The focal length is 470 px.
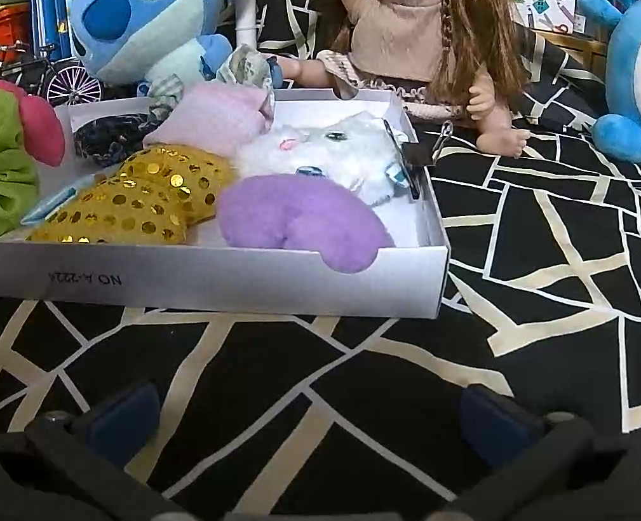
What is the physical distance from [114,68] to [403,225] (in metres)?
0.29

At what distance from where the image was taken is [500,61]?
1.080ft

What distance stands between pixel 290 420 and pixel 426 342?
62 mm

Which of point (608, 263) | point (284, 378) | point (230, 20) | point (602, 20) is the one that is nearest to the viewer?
point (284, 378)

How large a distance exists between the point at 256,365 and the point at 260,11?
40.0cm

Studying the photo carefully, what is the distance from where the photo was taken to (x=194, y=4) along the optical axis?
331 mm

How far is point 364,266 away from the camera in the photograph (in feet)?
0.57

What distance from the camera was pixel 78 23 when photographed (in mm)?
320

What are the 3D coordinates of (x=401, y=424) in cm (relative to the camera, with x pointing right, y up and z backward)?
(2.6, -5.3, -14.6)

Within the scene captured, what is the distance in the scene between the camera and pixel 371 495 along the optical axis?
4.92 inches

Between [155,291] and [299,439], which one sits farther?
[155,291]

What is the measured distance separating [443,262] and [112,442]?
128mm

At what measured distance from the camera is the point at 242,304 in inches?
7.32

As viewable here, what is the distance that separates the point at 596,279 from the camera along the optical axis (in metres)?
0.21

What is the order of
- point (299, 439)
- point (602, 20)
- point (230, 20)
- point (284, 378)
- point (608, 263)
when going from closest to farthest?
point (299, 439) → point (284, 378) → point (608, 263) → point (602, 20) → point (230, 20)

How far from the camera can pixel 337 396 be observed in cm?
15.6

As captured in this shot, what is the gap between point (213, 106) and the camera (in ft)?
0.85

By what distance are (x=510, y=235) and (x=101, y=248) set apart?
0.20 metres

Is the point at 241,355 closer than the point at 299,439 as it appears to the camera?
No

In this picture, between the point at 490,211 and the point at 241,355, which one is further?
the point at 490,211

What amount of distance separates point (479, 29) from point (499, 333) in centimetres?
26.6

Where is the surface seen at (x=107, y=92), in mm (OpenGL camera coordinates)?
(-215, 172, -425)

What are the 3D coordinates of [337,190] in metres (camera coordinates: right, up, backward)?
(0.007, 0.030, -0.202)
